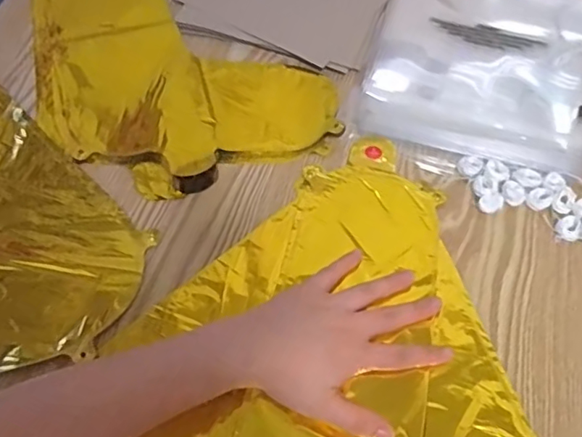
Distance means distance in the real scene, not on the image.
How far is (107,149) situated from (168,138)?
0.183ft

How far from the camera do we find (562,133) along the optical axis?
0.489 m

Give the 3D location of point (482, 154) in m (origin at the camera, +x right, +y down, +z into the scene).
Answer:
(0.171, -0.056, 0.489)

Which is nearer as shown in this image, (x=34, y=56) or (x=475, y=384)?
(x=475, y=384)

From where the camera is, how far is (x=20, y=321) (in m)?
0.392

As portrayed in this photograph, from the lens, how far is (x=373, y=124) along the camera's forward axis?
500 mm

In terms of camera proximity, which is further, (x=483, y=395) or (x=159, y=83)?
(x=159, y=83)

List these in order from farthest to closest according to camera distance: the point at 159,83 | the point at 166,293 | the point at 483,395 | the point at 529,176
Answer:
1. the point at 159,83
2. the point at 529,176
3. the point at 166,293
4. the point at 483,395

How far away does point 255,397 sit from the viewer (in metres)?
0.370

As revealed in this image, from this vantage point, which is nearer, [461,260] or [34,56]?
[461,260]

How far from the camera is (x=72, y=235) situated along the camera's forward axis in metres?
0.437

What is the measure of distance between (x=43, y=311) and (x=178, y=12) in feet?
1.161

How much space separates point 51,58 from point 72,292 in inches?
10.63

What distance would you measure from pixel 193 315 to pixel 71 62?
304 mm

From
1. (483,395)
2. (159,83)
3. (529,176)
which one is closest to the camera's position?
(483,395)

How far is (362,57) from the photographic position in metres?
0.558

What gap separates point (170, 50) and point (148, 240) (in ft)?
0.723

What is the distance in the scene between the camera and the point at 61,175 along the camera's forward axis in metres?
0.477

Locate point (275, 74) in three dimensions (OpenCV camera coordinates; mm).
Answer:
(-16, -141, 542)

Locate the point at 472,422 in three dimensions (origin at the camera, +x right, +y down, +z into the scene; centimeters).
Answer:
(12.4, 14.0, 36.7)

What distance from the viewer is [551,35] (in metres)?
0.562

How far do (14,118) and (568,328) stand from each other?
0.503 meters

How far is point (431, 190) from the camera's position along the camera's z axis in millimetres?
467
